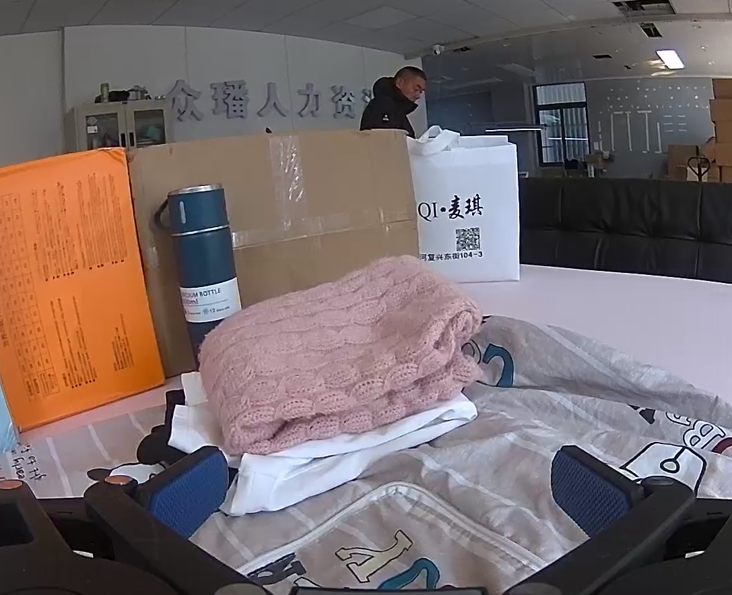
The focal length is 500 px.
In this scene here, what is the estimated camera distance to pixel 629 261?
1628 millimetres

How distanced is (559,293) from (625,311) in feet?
0.482

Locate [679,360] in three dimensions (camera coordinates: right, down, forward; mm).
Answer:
(338, 63, 464)

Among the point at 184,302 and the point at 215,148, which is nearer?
the point at 184,302

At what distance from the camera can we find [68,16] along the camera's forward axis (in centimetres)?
301.1

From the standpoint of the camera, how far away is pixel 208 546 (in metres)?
0.270

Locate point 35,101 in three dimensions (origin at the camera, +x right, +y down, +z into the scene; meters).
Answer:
(-2.646, -1.607, 3.165)

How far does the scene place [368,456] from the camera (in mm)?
340

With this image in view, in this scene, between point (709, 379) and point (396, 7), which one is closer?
point (709, 379)

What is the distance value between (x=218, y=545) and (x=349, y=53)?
5939 mm

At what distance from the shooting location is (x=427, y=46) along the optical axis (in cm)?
559.7

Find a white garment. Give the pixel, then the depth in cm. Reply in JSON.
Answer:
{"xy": [336, 455], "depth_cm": 34.4}

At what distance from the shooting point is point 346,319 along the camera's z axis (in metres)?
0.397

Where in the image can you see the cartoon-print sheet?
(572, 434)

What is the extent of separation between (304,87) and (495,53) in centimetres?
252.1

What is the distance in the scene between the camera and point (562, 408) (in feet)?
1.159

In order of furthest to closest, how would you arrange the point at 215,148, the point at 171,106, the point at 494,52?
the point at 494,52
the point at 171,106
the point at 215,148

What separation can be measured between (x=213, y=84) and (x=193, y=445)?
4.676 meters

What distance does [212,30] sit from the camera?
416.8 cm
